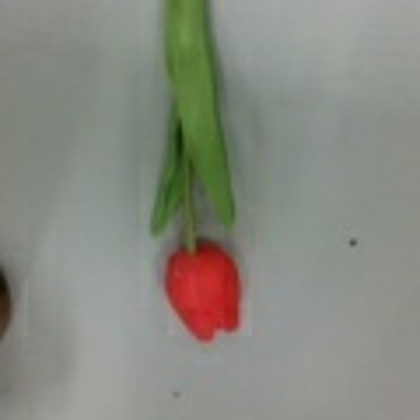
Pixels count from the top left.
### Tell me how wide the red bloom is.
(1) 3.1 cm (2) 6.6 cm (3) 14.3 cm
(1)

